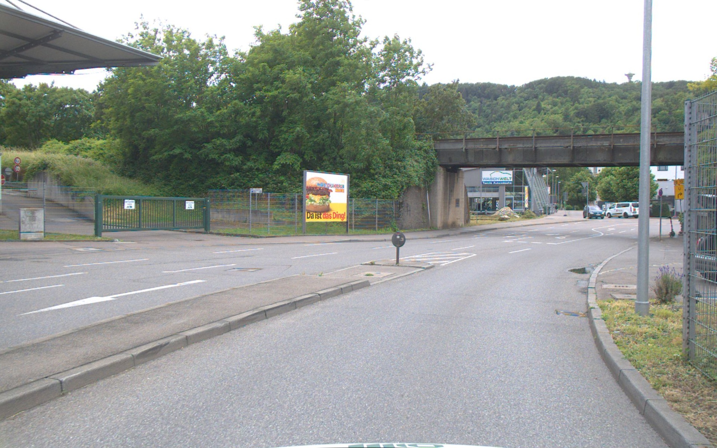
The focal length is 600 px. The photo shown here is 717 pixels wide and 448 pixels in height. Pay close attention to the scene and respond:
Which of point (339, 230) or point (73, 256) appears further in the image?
point (339, 230)

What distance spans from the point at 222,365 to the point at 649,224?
6.31 meters

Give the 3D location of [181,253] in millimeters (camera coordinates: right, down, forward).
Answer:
(-6320, 1080, 20853)

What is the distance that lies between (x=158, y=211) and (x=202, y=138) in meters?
6.62

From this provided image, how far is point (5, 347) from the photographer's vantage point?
6675 millimetres

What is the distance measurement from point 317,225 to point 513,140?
15.1 metres

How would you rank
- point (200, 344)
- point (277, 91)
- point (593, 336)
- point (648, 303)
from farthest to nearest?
point (277, 91) > point (648, 303) > point (593, 336) > point (200, 344)

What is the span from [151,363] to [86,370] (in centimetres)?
78

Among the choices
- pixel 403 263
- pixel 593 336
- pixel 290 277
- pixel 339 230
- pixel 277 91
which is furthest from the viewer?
pixel 277 91

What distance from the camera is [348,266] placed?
17128mm

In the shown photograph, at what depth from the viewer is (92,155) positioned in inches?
2070

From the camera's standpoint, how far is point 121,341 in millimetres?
6503

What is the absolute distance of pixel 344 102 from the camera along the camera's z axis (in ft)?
127

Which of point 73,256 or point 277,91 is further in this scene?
point 277,91

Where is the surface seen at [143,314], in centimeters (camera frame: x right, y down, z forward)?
(-295, 120, 805)

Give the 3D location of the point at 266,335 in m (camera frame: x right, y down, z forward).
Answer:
(-1.23, 1.38, 7.59)

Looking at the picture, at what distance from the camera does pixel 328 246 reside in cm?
2594

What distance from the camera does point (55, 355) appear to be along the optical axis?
585 centimetres

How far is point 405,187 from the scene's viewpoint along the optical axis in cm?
4020

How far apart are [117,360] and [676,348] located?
577 cm

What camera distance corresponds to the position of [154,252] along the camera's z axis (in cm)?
2116

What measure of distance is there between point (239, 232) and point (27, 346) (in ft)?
79.0
